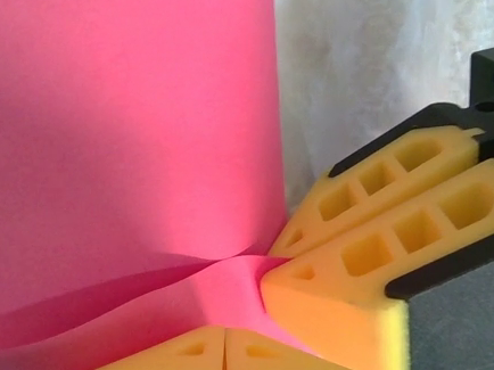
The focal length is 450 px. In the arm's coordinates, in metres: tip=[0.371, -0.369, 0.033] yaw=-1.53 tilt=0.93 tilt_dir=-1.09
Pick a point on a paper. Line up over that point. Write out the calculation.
Paper: pixel (74, 130)
Going straight down, the gripper lands at: (177, 329)
Error right in the picture ≈ -0.023 m
Error up in the picture ≈ 0.045 m
Picture right, in the arm's axes = (cos(yaw), sin(yaw)) = (cos(-1.53), sin(-1.53)) = (0.041, -0.999)
Picture up, in the arm's axes = (-sin(yaw), cos(yaw)) = (0.999, 0.041)
Move = error right × picture right + error up × picture up = -0.023 × (0.041, -0.999) + 0.045 × (0.999, 0.041) = (0.044, 0.025) m
New position = tip + move = (0.371, -0.369) + (0.044, 0.025) = (0.415, -0.344) m
Length of the move = √(0.044² + 0.025²) = 0.051 m
Already lined up (within 0.02 m)? 0.051 ≥ 0.02, so no
